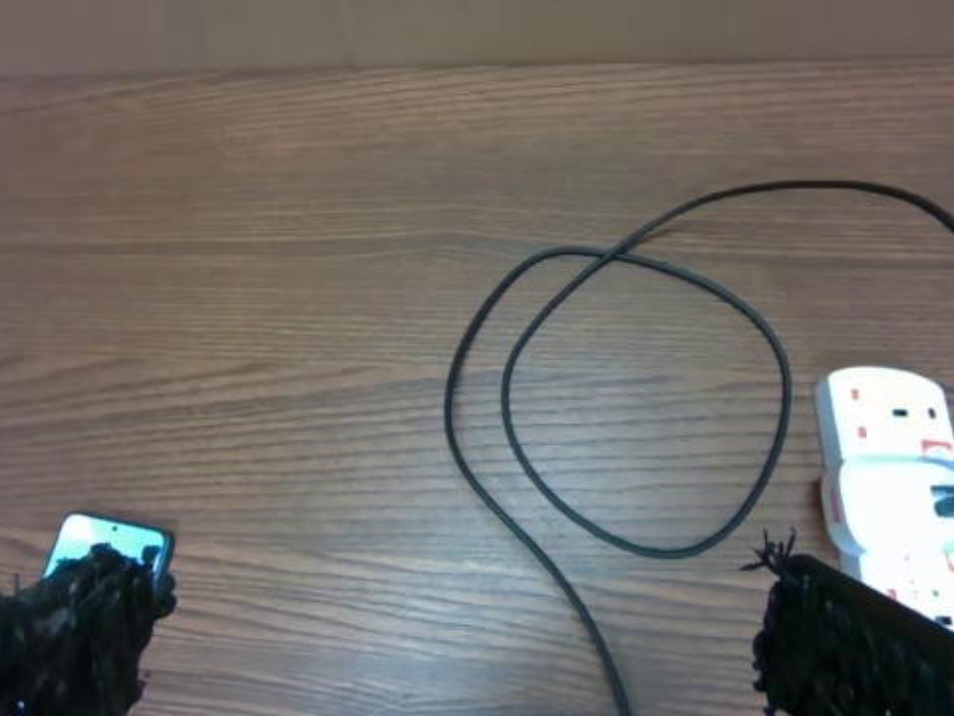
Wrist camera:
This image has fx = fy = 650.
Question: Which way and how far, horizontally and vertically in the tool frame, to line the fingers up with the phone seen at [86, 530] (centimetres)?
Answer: 23.8 cm left; 19.6 cm down

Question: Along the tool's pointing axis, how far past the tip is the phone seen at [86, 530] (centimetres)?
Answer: 24.6 cm

